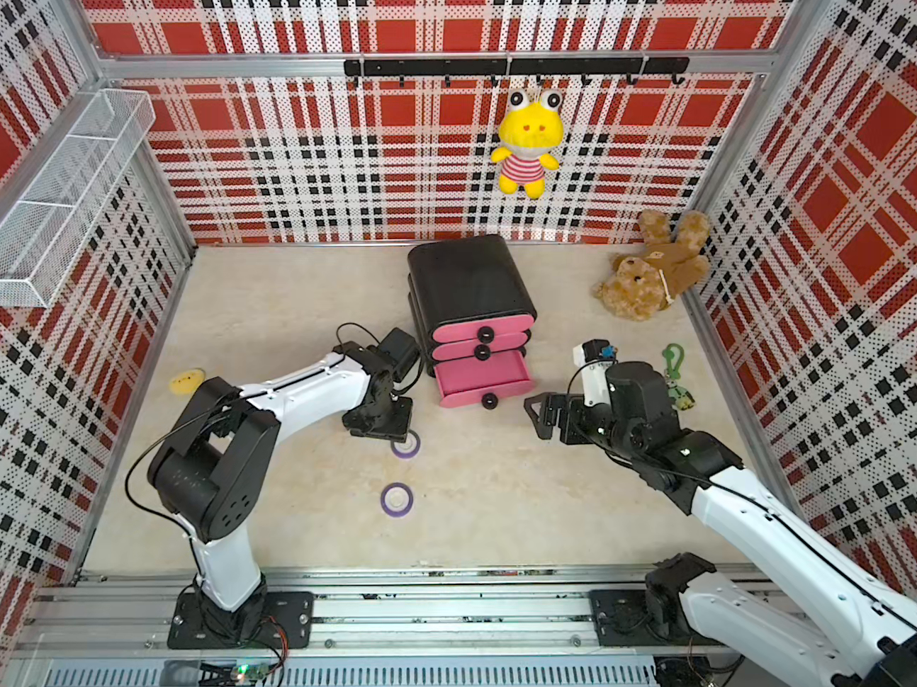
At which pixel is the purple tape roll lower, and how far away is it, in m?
(397, 498), 0.866 m
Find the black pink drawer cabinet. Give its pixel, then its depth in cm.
(473, 305), 92.4 cm
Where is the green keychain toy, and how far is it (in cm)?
(674, 351), 104.9 cm
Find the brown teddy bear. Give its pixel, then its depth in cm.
(636, 286), 104.5 cm
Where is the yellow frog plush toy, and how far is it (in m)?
(529, 134), 0.936 m
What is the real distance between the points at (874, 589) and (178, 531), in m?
0.628
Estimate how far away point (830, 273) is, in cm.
82.8
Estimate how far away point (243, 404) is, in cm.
51.4
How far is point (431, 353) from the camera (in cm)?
93.8
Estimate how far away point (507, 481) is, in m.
0.886
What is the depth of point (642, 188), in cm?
117.0
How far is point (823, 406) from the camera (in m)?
0.848
